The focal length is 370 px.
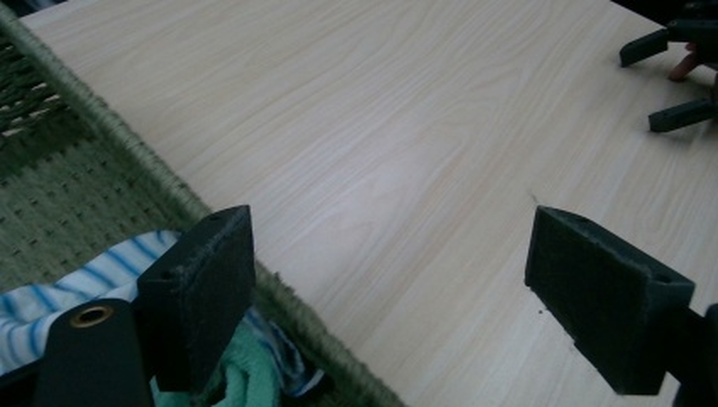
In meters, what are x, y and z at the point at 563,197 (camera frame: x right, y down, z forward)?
(0.163, -0.005, 0.293)

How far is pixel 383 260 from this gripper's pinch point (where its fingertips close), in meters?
0.140

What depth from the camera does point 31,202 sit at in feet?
0.780

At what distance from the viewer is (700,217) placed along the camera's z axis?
0.298 metres

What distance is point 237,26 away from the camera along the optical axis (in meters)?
0.357

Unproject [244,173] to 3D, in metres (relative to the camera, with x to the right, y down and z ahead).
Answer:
(-0.085, -0.022, 0.272)

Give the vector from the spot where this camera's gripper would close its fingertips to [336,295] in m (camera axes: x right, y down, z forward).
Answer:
(-0.024, 0.051, 0.120)

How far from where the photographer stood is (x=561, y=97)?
1.164 ft

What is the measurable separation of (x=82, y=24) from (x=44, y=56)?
0.252m

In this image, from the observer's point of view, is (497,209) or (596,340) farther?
(497,209)

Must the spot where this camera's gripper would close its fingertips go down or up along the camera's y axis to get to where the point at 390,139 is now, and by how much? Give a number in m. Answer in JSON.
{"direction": "up", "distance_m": 0.060}

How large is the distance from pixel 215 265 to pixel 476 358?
197 millimetres

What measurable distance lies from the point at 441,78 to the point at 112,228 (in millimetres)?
295

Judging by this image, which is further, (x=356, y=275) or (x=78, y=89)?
(x=356, y=275)

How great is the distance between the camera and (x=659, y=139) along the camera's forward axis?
1.116ft

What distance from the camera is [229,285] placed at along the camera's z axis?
82mm

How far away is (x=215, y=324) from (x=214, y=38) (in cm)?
34.2

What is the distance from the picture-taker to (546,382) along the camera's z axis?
221 millimetres

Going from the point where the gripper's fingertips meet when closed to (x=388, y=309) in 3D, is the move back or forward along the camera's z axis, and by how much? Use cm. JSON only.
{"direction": "forward", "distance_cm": 12.0}

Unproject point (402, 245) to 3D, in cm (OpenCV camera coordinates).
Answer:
(3.0, 2.9, 25.7)

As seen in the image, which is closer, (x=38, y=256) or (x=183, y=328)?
(x=183, y=328)

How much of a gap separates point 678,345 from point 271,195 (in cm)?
23.6

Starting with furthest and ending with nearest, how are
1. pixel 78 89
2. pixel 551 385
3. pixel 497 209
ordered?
1. pixel 497 209
2. pixel 551 385
3. pixel 78 89

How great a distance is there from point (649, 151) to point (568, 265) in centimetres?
33.5

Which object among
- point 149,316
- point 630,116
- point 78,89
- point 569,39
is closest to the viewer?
point 149,316

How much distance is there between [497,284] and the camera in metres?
0.250

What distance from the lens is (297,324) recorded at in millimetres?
110
